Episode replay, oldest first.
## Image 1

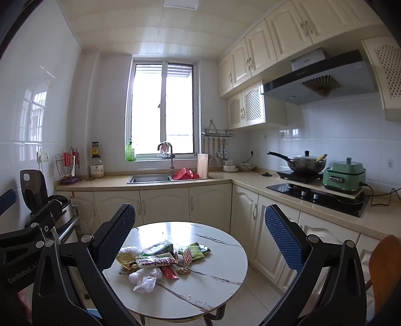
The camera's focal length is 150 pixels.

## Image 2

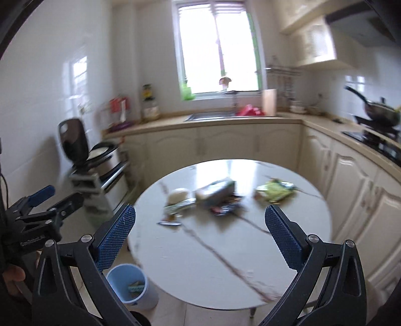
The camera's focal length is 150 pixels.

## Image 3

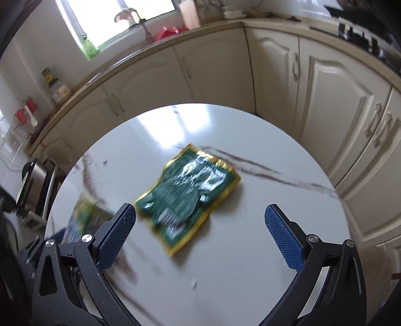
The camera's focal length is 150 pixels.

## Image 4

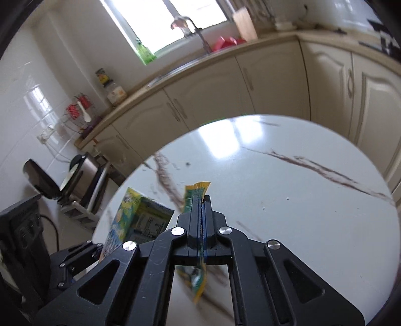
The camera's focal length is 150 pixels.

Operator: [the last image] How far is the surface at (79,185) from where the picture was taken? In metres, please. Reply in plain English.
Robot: 0.625 m, roughly.
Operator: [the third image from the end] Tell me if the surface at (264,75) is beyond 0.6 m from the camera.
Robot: yes
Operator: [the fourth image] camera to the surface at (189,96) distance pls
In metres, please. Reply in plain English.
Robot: It's roughly 0.767 m from the lens.
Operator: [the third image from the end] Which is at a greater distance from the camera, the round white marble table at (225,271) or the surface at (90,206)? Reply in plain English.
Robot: My answer is the surface at (90,206).
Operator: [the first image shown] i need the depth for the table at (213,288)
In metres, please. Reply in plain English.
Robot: The camera is 0.319 m from the table at (213,288).
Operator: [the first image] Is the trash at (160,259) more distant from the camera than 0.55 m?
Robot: no
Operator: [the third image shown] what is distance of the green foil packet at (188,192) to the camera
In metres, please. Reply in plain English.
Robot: The camera is 0.150 m from the green foil packet at (188,192).
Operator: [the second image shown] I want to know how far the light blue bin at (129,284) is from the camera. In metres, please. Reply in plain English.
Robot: About 0.589 m from the camera.
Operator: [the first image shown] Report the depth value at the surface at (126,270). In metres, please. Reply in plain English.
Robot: Depth: 0.363 m.
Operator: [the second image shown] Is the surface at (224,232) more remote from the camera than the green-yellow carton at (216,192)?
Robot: no
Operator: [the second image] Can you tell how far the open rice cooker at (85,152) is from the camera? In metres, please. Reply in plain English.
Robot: Somewhere near 0.651 m.
